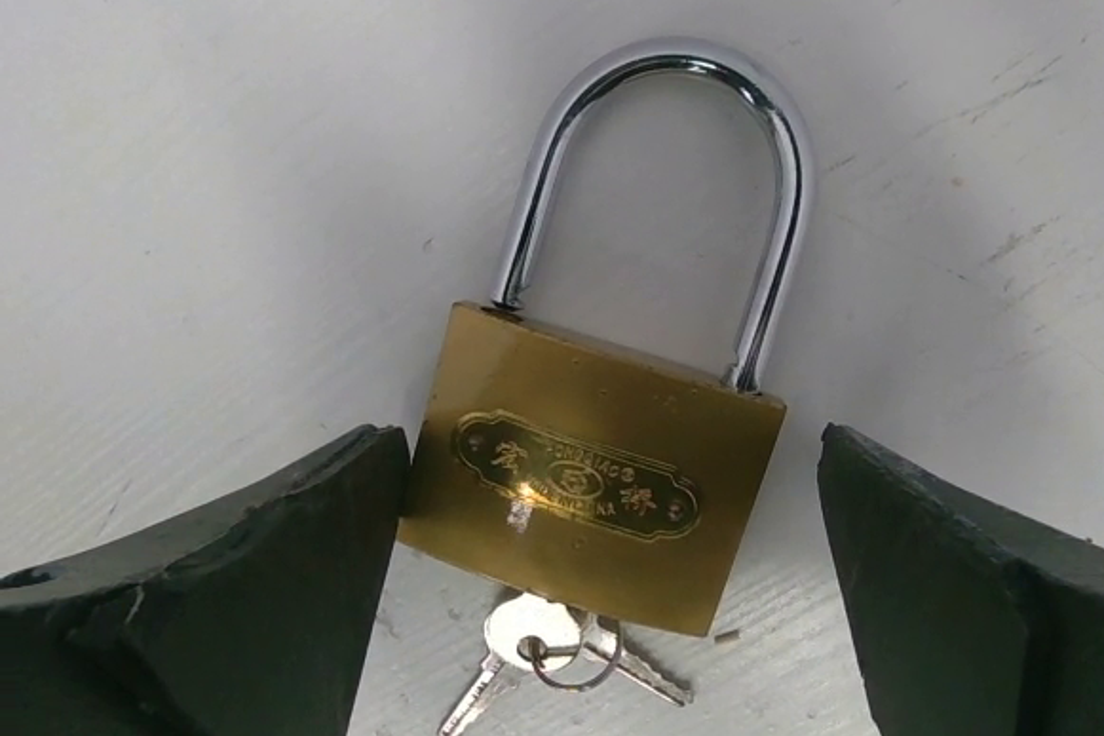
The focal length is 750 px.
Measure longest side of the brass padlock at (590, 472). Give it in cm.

about 11.1 cm

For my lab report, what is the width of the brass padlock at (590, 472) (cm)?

about 5.6 cm

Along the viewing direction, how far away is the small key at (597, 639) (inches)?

about 6.4 in

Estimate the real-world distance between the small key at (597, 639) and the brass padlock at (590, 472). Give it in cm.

about 4.6 cm

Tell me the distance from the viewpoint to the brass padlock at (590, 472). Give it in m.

about 0.140 m

